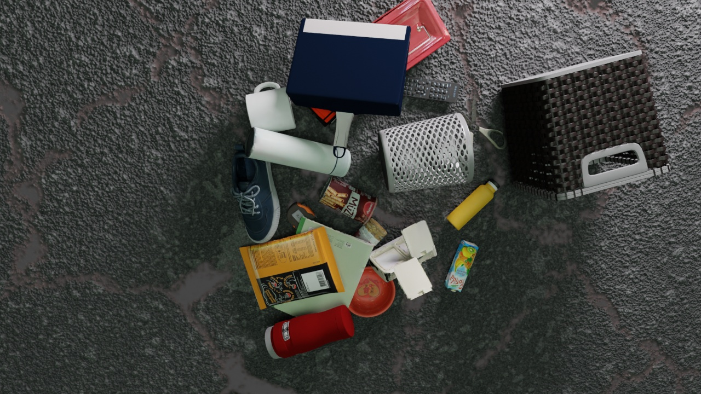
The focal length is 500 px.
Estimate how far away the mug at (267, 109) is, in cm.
110.4
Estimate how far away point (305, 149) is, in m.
1.066
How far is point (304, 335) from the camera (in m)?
1.149
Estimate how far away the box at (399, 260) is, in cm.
112.1
